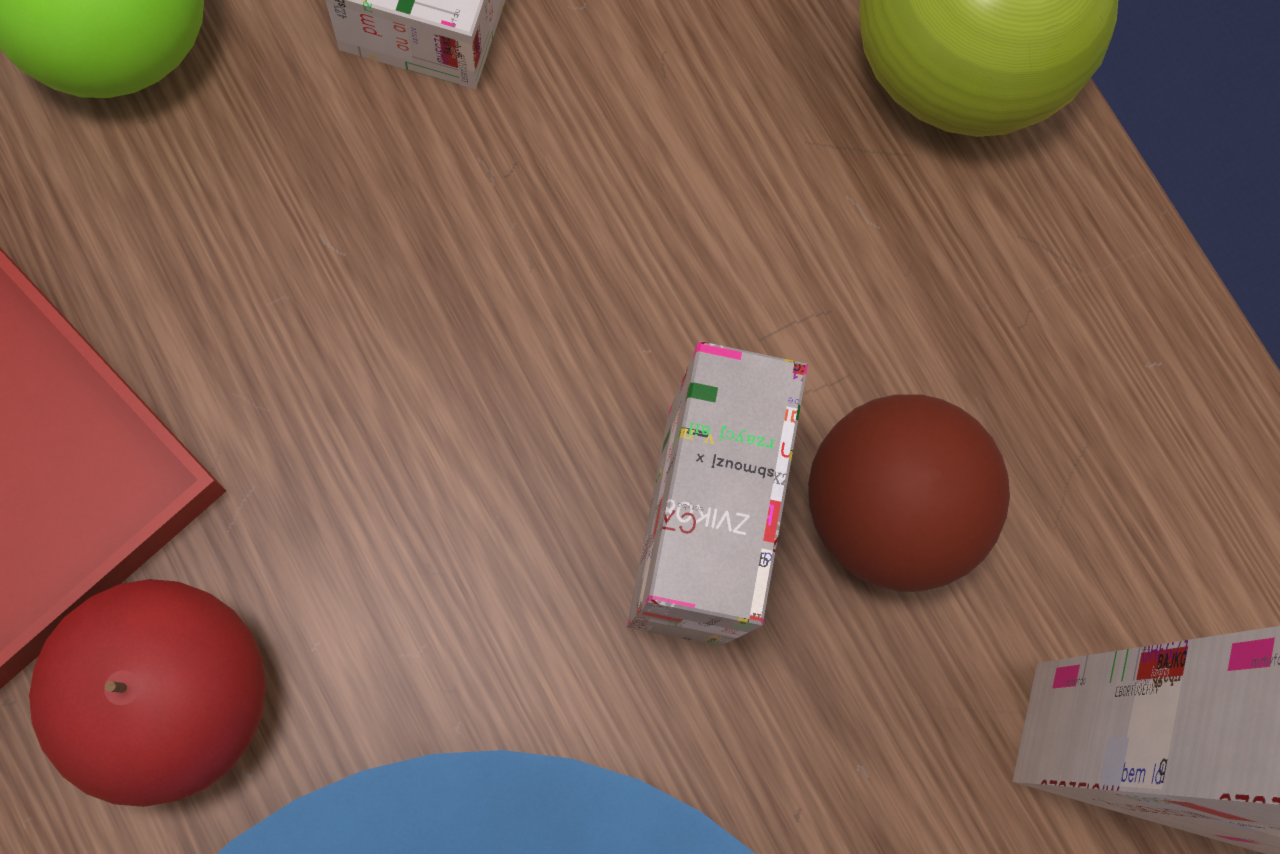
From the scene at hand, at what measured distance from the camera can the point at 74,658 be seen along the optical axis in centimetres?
35.8

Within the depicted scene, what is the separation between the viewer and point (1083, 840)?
1.374 ft

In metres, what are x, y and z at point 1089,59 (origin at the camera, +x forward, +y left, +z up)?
(0.416, -0.132, 0.108)

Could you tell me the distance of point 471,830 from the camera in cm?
39.3

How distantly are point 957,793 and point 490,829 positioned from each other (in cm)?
13.7

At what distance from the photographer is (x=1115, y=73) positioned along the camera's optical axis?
4.850 ft

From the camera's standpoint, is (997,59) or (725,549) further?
(997,59)

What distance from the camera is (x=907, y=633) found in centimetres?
42.8

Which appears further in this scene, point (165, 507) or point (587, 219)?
point (587, 219)

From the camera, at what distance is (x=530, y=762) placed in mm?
392

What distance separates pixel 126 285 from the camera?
433mm

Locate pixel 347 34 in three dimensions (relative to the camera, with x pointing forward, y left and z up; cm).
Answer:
(44.1, 9.1, 12.2)

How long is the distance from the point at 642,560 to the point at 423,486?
7.1cm

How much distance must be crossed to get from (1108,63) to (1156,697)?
4.193 ft

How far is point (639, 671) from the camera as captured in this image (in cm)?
42.0

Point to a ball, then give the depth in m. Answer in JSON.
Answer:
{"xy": [909, 492], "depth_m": 0.380}

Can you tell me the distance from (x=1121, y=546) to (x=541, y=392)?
185 millimetres

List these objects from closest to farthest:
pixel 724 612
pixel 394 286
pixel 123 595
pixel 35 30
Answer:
pixel 724 612, pixel 123 595, pixel 35 30, pixel 394 286
